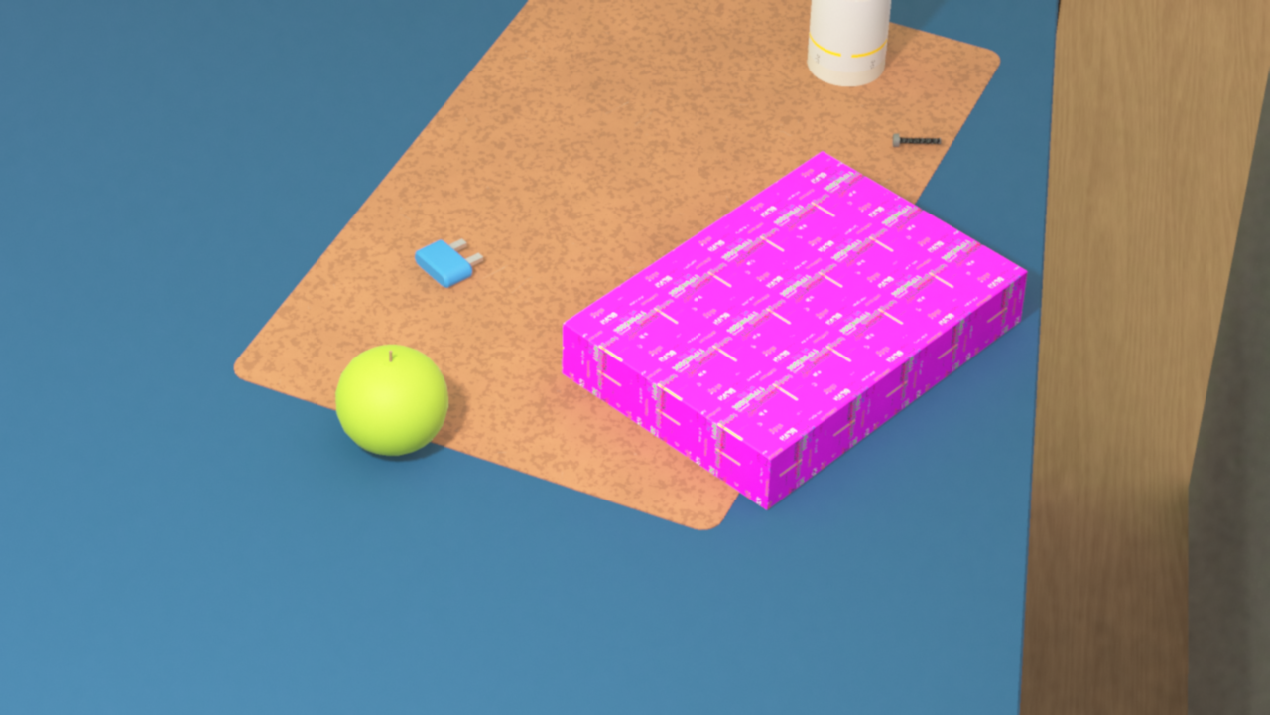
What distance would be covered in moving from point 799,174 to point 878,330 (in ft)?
0.64

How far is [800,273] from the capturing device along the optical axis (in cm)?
252.7

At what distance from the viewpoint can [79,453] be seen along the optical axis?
95.84 inches

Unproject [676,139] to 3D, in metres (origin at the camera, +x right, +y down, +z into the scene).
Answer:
(0.034, -0.182, 2.734)

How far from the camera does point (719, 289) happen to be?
8.237 ft

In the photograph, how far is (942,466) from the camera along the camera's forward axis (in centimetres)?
244.8

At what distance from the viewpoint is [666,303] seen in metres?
2.50

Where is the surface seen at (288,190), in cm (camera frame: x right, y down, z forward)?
(-28.4, -13.7, 267.2)

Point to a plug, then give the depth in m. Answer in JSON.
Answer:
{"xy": [446, 262], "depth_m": 2.584}

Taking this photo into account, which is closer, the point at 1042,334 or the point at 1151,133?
the point at 1042,334

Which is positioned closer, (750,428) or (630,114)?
(750,428)

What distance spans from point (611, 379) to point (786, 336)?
13.6 centimetres

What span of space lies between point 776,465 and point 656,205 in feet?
1.19

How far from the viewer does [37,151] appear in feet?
8.86

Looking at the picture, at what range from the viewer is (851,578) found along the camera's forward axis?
2358 mm

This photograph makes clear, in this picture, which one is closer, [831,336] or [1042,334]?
[831,336]

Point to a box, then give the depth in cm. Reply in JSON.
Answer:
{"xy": [793, 327], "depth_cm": 248.0}

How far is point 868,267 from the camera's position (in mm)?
2535

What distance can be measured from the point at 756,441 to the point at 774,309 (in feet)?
0.49
